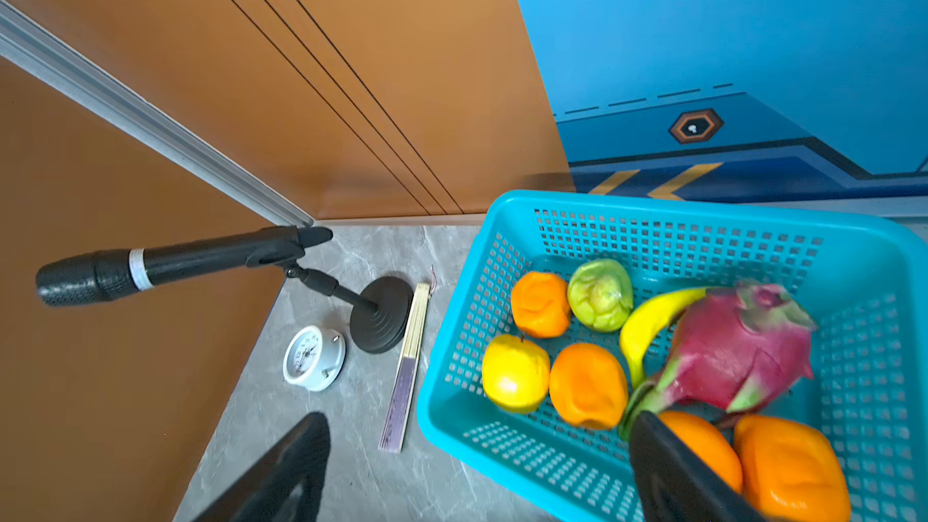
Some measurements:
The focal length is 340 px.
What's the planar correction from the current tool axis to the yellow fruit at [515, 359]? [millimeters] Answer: Shift 40 mm to the right and 178 mm down.
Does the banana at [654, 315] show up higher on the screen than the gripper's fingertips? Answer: Yes.
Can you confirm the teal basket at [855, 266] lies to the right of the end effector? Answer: yes
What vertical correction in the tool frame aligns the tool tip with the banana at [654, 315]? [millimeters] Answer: The TCP, moving up or down in the gripper's frame to center on the banana at [654, 315], needs to go 140 mm down.
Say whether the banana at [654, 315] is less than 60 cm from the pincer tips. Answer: yes
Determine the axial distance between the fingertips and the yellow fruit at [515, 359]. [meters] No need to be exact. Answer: 0.19 m or so.
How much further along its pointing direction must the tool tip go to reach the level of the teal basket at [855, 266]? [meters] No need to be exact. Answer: Looks like 0.16 m.
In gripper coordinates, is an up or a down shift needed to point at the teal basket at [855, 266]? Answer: For pointing at the teal basket at [855, 266], the required vertical shift in the end effector's frame is down.
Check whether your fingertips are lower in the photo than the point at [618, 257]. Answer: Yes.
